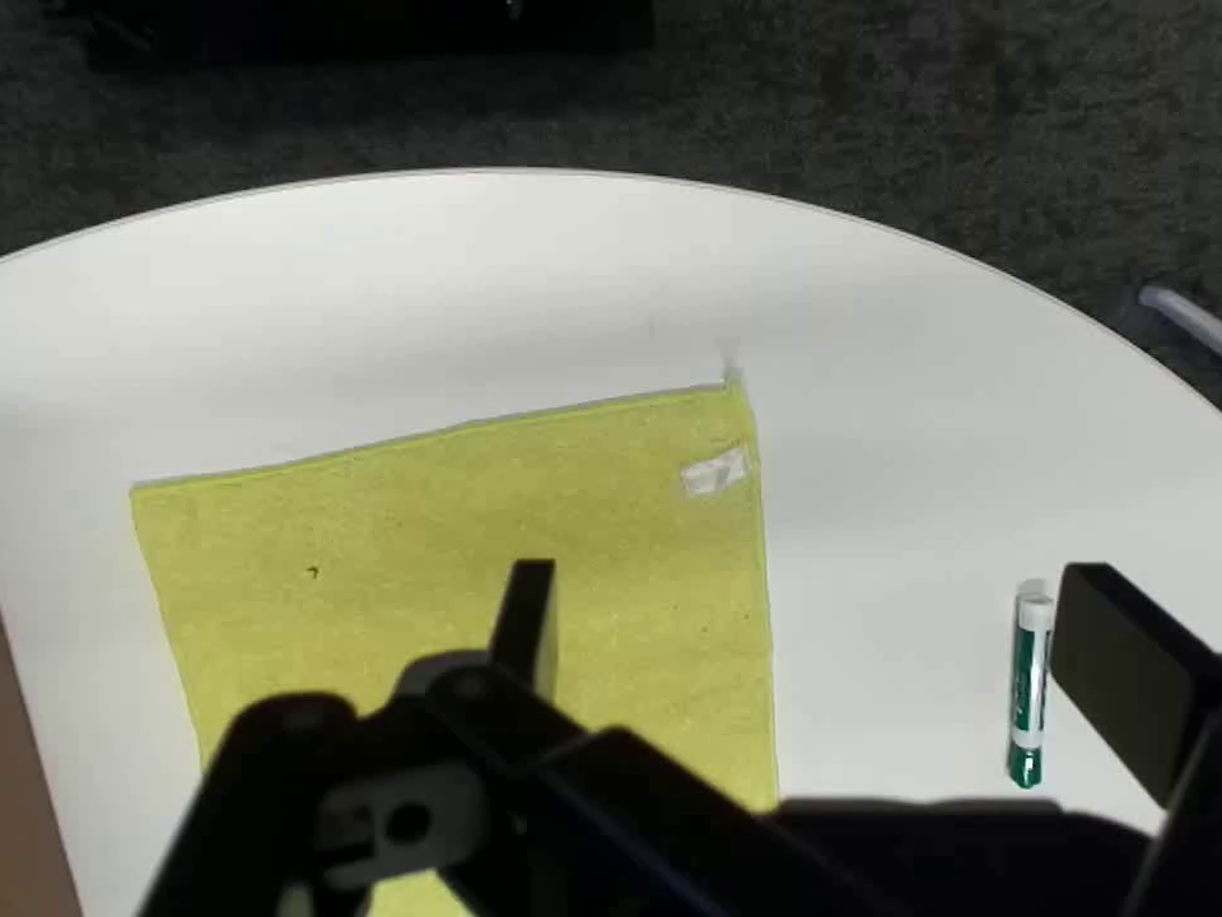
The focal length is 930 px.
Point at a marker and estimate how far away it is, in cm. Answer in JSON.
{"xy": [1032, 606], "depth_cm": 55.2}
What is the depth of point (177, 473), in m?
0.462
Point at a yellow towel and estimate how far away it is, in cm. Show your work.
Location: (331, 558)
Edges: (182, 680), (764, 592)
Size in pixels = √((764 − 182)² + (680 − 592)²) = 589 px
Physical size ≈ 31.4 cm
Distance = focal length × physical size / size in pixels = 930 × 31.4 / 589 = 49.6 cm
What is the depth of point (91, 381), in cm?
44.3
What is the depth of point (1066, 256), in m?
1.316
